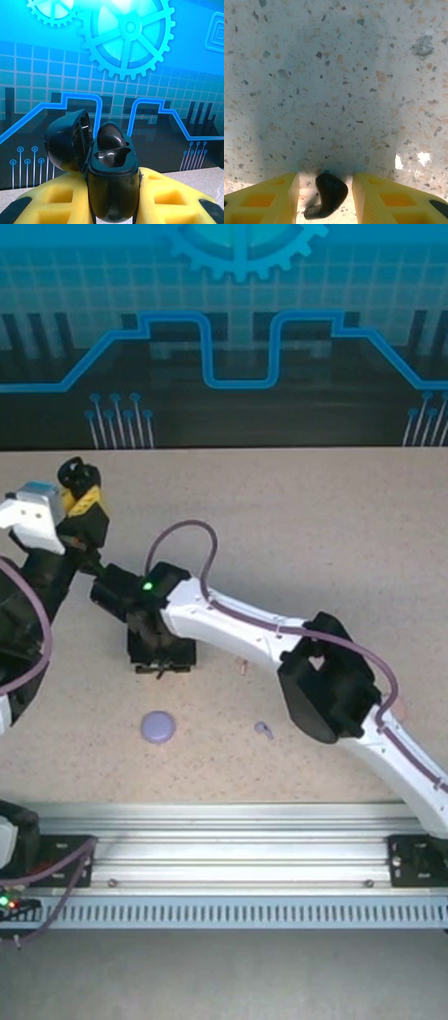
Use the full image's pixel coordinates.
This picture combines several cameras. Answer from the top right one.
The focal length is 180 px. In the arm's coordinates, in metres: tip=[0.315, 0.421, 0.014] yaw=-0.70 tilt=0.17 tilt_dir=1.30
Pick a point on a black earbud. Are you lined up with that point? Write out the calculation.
Black earbud: at (330, 195)
Going straight down, the gripper lands at: (326, 181)
Gap right in the image ~ 0.002 m
Gap up in the image ~ 0.003 m
Image right, in the arm's axes = (cos(yaw), sin(yaw)) = (cos(-0.70), sin(-0.70)) = (0.765, -0.644)
Image up, in the arm's axes = (-sin(yaw), cos(yaw)) = (0.644, 0.765)
Move = gap right * image right + gap up * image up = 0.002 * (0.765, -0.644) + 0.003 * (0.644, 0.765) = (0.003, 0.001) m
Target = tip + move = (0.315, 0.421) + (0.003, 0.001) = (0.318, 0.422) m
Distance to move = sqrt(0.003**2 + 0.001**2) = 0.003 m
Lined up (within 0.02 m)? 0.003 < 0.02, so yes
